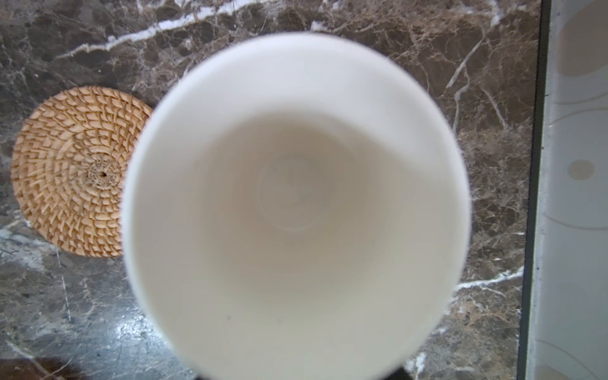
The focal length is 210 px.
Tell me the distance from the viewpoint to the tan rattan coaster located at (77, 137). No need to be exact. Say it as you would aloud.
Six inches
Move the end effector until it points at the tan rattan coaster located at (77, 137) — how far in each direction, sideways and vertical? No need to be exact. Say it as you would aloud.
Left six inches / up two inches
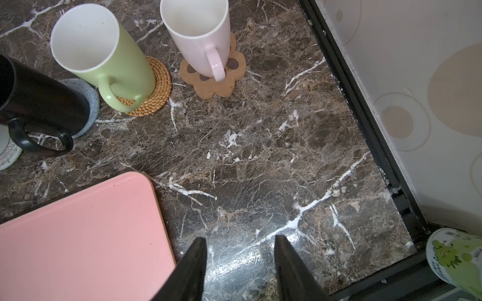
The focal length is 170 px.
Tell me the distance from the viewpoint to the green cup located at (94, 48). No need to be exact. Say it as you would aloud.
Nine inches
Move the end effector until it points at the green cup located at (94, 48) — how far in each direction, sideways and vertical? No need to be exact. Say it as you would aloud.
Left eight inches / up four inches
